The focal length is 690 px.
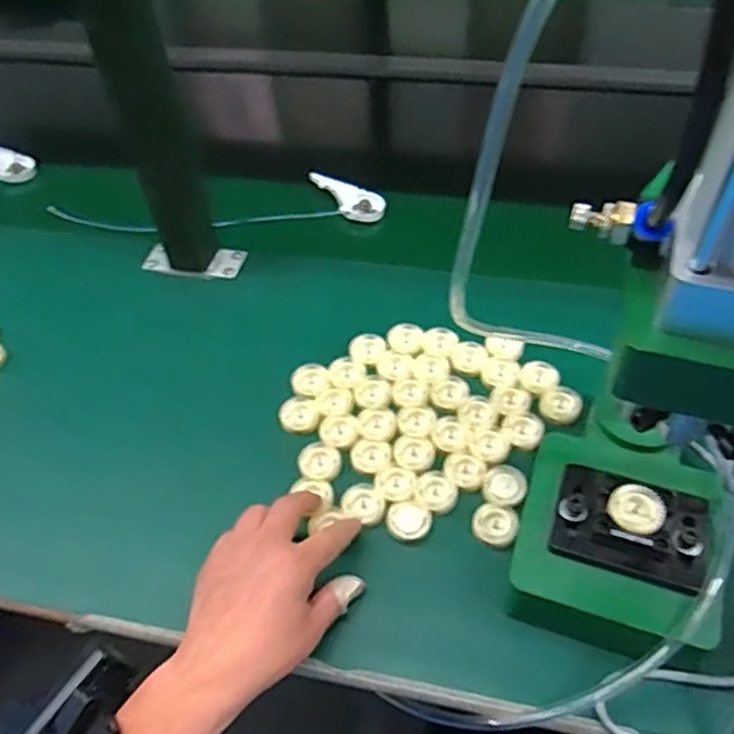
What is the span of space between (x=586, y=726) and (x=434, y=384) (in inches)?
10.77

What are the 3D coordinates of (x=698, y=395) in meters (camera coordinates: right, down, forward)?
(0.133, 0.012, 0.277)

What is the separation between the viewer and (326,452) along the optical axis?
543mm

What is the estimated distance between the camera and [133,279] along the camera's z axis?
703 mm

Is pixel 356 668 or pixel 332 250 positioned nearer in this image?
pixel 356 668

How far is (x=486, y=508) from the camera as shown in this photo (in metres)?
0.503

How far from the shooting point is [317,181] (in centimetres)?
78.2

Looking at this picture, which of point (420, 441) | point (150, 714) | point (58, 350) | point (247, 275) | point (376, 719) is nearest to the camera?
point (150, 714)

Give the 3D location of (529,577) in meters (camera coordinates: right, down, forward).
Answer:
(0.104, 0.134, 0.439)

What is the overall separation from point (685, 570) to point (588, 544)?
0.060 metres

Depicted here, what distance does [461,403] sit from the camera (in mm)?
571

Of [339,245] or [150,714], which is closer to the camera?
[150,714]

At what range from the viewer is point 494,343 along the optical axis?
614 millimetres

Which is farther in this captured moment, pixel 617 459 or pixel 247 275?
pixel 247 275

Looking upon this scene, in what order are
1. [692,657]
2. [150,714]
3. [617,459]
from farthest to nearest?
1. [617,459]
2. [692,657]
3. [150,714]

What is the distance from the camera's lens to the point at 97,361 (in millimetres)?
659

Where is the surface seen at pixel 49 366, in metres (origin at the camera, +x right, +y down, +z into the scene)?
(-0.298, -0.001, 0.644)

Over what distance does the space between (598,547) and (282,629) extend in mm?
200

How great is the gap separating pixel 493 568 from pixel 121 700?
0.836ft

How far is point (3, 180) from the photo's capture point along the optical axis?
0.866 m

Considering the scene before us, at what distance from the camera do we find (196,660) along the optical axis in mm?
394

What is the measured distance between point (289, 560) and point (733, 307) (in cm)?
28.2

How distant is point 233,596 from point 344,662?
0.095 metres
